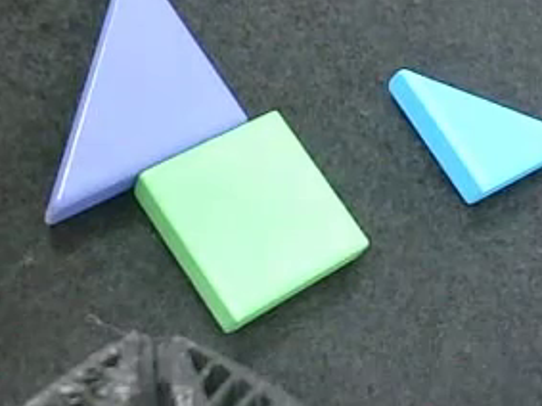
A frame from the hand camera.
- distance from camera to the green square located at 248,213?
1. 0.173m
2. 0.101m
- 1
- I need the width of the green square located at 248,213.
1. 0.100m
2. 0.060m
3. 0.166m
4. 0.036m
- 4
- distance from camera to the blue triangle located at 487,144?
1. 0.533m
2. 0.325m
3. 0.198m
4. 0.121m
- 3
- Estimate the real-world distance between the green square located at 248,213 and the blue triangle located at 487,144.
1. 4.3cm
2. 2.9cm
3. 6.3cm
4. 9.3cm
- 3
